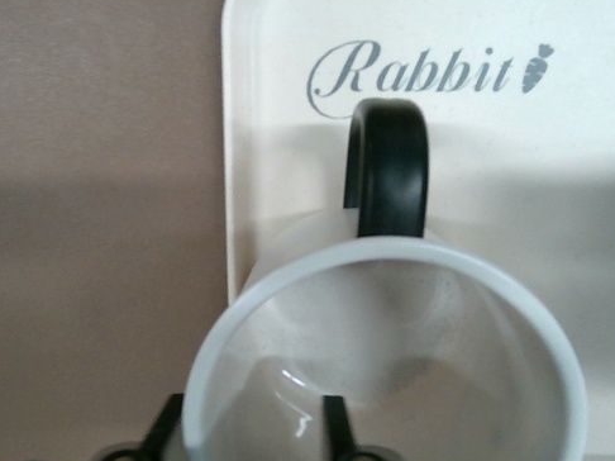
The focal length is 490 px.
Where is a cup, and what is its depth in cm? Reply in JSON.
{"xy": [454, 369], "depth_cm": 18.7}
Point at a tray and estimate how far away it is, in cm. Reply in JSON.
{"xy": [539, 57], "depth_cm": 17.0}
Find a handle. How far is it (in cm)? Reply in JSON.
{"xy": [387, 153], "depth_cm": 11.1}
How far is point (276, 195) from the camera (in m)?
0.19
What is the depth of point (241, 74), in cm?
17.4
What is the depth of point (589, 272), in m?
0.19
